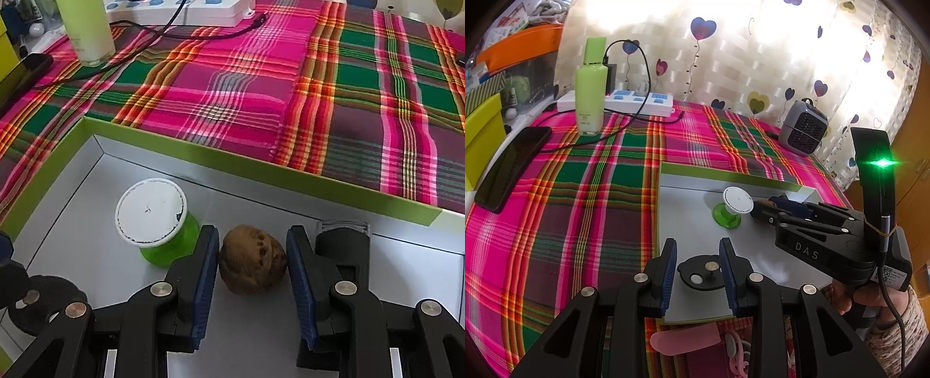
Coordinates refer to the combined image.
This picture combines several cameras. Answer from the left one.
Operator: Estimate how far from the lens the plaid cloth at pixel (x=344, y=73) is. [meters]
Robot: Depth: 0.212 m.
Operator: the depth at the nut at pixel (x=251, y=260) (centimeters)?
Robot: It's about 10.9 cm away.
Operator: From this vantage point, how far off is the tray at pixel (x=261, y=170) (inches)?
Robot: I'd estimate 5.0 in.
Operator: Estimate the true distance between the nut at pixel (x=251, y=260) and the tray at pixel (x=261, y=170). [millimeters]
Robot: Straight line: 41 mm.
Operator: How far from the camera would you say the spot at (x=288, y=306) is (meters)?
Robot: 0.121 m, roughly.
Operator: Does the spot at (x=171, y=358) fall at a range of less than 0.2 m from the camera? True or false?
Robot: True.
